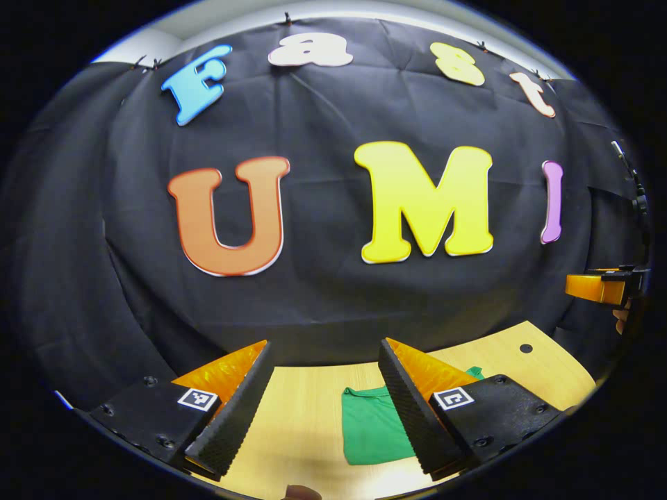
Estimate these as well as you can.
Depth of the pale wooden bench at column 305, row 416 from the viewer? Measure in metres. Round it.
0.38m.
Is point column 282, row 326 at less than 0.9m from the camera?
Yep.
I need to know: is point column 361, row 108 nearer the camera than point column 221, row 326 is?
Yep.
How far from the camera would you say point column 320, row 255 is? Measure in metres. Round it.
0.50m.
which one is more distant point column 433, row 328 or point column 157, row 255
Point column 433, row 328.
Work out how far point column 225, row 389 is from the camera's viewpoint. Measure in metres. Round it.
0.07m.
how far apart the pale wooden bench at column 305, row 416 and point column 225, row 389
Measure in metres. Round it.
0.49m.
